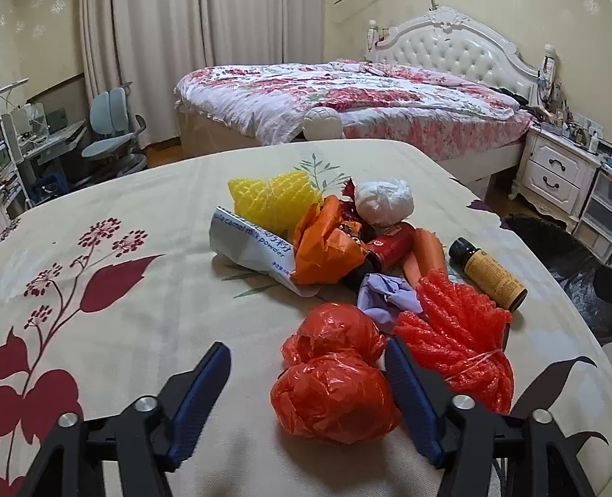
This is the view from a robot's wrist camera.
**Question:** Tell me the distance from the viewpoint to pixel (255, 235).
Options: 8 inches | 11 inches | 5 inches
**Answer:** 8 inches

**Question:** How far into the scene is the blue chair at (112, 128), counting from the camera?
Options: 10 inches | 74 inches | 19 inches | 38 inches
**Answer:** 74 inches

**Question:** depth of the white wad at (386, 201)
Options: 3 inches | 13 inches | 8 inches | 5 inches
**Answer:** 8 inches

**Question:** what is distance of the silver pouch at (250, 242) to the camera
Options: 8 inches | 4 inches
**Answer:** 8 inches

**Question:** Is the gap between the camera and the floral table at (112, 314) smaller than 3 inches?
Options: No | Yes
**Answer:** No

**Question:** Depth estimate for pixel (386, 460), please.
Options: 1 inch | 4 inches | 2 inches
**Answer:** 4 inches

